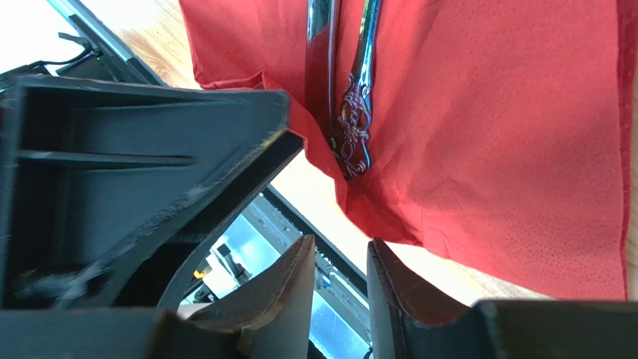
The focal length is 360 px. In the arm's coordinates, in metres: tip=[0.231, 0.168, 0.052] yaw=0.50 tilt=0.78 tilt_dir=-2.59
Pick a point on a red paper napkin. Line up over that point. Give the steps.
Red paper napkin: pixel (493, 186)
Spot straight below the gripper: (402, 186)
Offset right in the image ≈ 0.036 m
Offset up in the image ≈ 0.030 m
Image right, in the arm's axes = (cos(yaw), sin(yaw)) = (cos(0.50), sin(0.50)) = (0.878, 0.479)
Image up, in the arm's axes = (-sin(yaw), cos(yaw)) = (-0.479, 0.878)
Move = offset right × image right + offset up × image up = 0.036 × (0.878, 0.479) + 0.030 × (-0.479, 0.878) = (0.017, 0.044) m
Target = tip + move = (0.231, 0.168) + (0.017, 0.044) = (0.248, 0.212) m
Length of the move = √(0.017² + 0.044²) = 0.047 m
Lined up already (within 0.02 m)? 0.047 ≥ 0.02, so no
